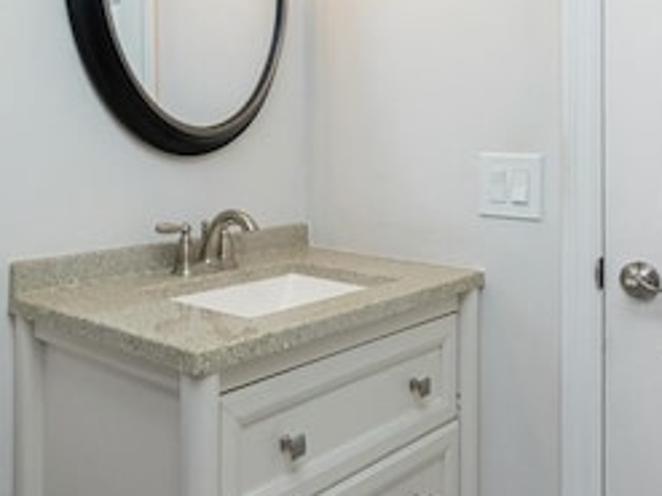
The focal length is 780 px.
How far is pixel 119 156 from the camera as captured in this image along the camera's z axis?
149 cm

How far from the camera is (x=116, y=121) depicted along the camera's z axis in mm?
1474

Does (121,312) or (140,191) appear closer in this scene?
(121,312)

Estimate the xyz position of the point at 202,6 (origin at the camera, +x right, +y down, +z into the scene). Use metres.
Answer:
(-0.28, -0.52, 1.60)

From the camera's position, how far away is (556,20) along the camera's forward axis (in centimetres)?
149

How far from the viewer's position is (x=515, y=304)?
5.32 feet

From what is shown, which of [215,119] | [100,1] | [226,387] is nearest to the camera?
[226,387]

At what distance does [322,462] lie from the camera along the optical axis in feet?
4.30

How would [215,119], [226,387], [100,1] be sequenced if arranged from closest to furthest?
[226,387] < [100,1] < [215,119]

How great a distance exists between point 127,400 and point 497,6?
1031 mm

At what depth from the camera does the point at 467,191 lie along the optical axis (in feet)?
5.45

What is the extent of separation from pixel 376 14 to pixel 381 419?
89cm

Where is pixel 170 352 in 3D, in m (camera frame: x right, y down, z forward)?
(-0.22, 0.14, 1.09)

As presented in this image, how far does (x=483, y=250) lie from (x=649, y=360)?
1.19 ft

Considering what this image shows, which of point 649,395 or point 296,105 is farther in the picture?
point 296,105

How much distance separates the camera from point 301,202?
1934 mm

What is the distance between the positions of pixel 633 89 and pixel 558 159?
19cm

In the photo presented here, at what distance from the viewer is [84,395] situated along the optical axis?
4.23 ft

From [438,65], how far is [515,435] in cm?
77

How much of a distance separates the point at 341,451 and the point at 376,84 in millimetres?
833

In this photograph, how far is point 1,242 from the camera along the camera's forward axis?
132 centimetres

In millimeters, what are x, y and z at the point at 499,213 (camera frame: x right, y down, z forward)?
(337, -79, 1619)
